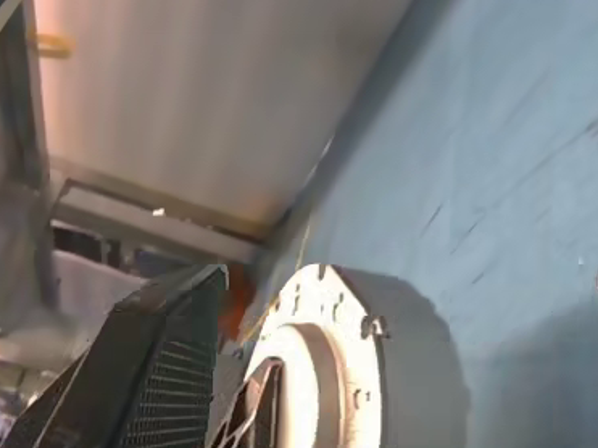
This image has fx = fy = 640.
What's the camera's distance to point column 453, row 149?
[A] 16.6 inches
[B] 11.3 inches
A
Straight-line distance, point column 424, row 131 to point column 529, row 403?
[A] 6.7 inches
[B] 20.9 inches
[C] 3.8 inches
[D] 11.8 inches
D
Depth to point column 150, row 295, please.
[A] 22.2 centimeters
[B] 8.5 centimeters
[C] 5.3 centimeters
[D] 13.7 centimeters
B
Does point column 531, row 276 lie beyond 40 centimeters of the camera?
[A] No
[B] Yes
A
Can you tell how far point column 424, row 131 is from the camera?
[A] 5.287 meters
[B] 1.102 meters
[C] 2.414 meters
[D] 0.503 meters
D
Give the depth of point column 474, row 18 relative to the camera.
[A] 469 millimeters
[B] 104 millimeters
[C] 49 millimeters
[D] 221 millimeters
A
